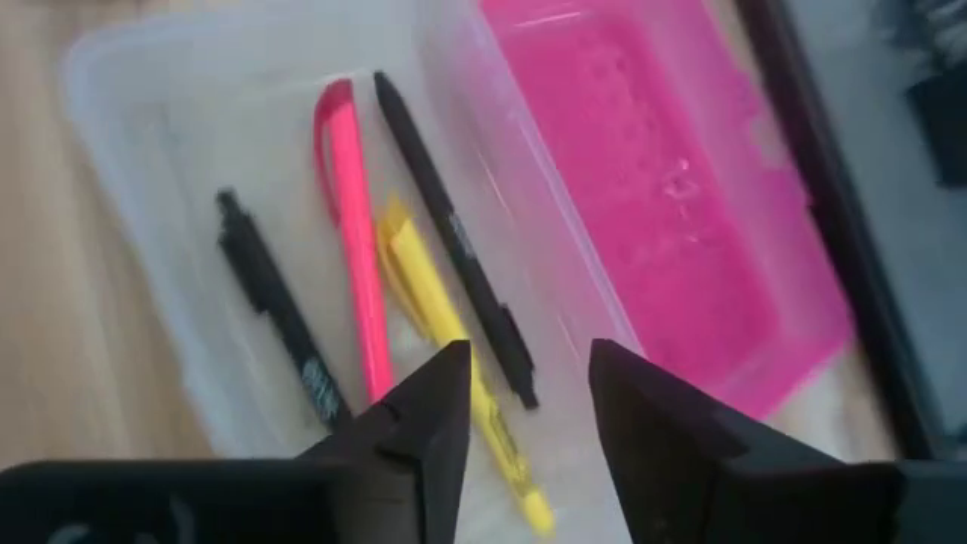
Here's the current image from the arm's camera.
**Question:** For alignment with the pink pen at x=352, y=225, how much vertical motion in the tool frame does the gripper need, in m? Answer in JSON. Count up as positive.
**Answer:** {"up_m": 0.011}

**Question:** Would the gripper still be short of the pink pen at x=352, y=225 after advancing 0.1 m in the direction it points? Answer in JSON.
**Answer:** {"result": false}

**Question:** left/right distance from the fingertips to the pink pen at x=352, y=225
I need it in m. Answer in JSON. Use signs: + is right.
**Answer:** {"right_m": -0.058}

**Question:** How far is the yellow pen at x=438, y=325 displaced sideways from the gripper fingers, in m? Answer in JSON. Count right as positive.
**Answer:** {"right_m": -0.028}

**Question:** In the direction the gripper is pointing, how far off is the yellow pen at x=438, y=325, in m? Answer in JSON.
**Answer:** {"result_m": 0.067}

